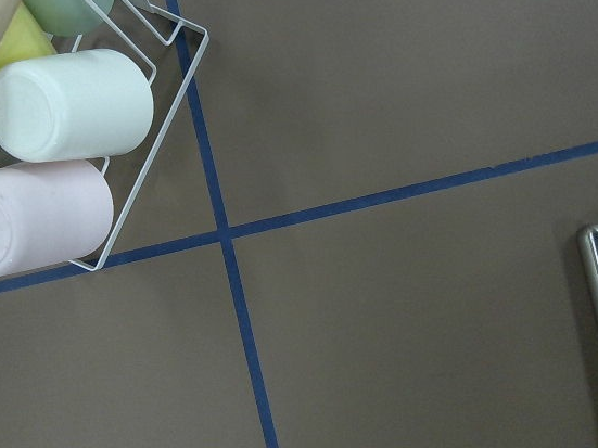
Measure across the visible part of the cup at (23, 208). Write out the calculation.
Real span ≈ 6.2 cm
Edges: (12, 165), (39, 266)
Apparent span = sqrt((39 - 12)^2 + (266 - 165)^2) = 105 px
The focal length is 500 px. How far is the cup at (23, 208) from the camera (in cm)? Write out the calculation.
Distance from the camera = focal length * real span / apparent span = 500 * 6.2 / 105 = 29.5 cm
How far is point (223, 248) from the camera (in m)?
0.43
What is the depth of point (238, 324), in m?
0.43
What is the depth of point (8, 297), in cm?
43.7
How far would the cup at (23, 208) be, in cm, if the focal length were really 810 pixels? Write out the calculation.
Distance from the camera = focal length * real span / apparent span = 810 * 6.2 / 105 = 47.8 cm
